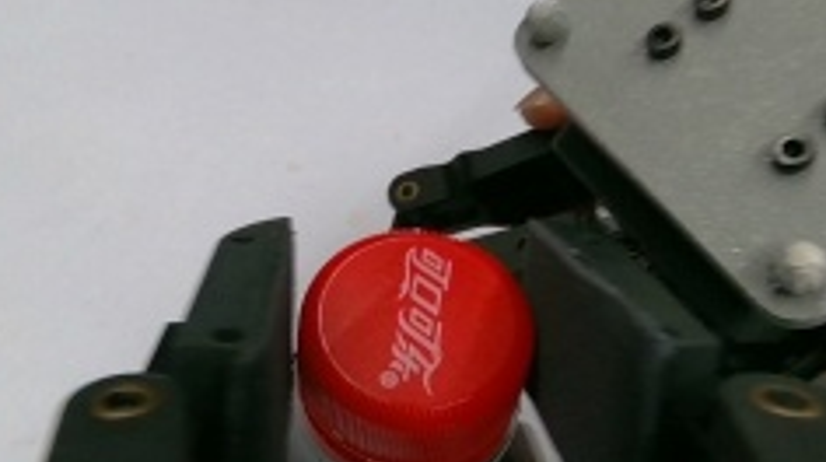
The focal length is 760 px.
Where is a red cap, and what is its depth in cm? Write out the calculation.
Position in the image: (414, 316)
Edge pixels: (299, 362), (526, 362)
Apparent span = 526 - 299 = 227 px
Actual span ≈ 2.8 cm
Depth = focal length × actual span / apparent span = 760 × 2.8 / 227 = 9.4 cm
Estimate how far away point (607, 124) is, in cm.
10.4
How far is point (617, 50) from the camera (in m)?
0.105
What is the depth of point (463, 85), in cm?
42.3
